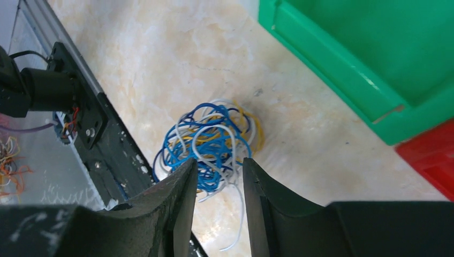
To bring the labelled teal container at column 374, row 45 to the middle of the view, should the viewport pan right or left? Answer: Right.
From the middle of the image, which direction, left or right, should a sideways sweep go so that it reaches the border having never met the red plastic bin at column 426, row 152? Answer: Left.
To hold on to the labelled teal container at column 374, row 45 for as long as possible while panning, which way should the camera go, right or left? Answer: Right.
